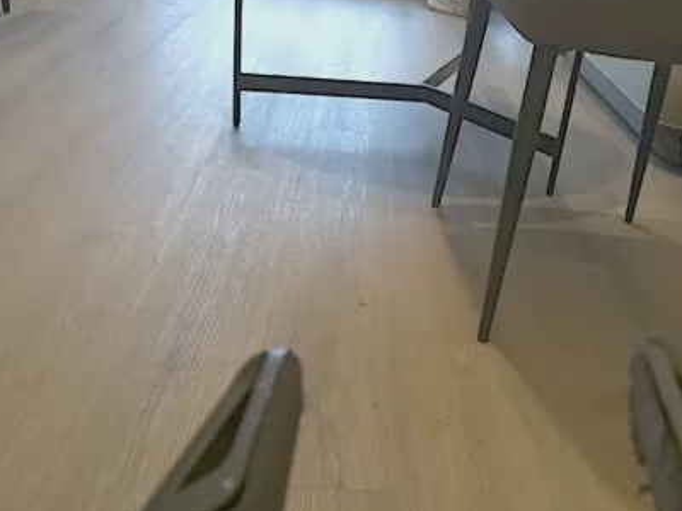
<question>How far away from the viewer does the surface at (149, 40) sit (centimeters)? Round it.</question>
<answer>Approximately 250 centimeters.</answer>
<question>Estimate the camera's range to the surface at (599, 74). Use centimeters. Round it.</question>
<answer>Approximately 231 centimeters.</answer>
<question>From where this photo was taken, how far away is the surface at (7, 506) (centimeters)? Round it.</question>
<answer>Maybe 84 centimeters.</answer>
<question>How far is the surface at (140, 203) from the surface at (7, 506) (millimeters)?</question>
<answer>approx 727 millimeters</answer>
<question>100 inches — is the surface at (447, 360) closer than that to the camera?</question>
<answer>yes</answer>
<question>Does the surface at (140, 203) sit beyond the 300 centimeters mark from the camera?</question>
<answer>no</answer>
